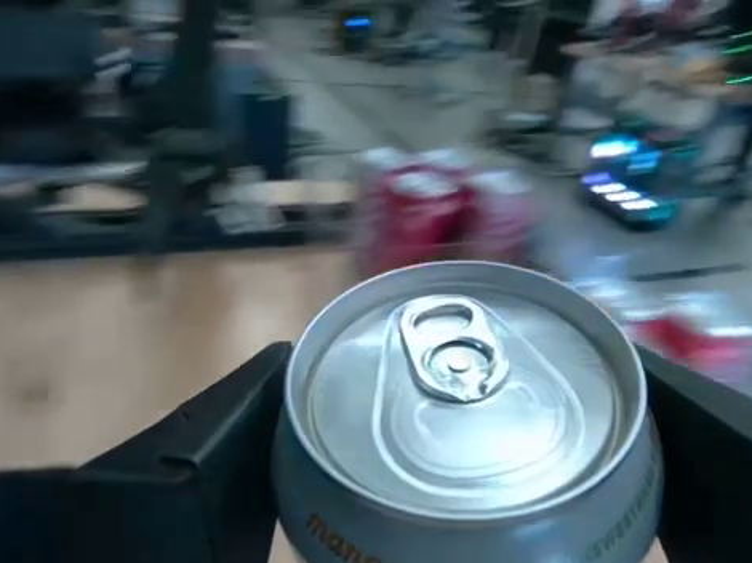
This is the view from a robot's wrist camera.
the silver lid at column 464, row 378 camera range: 8 centimeters
the silver lid at column 464, row 378 physical width: 6 centimeters
the can at column 468, row 463 depth: 7 centimeters
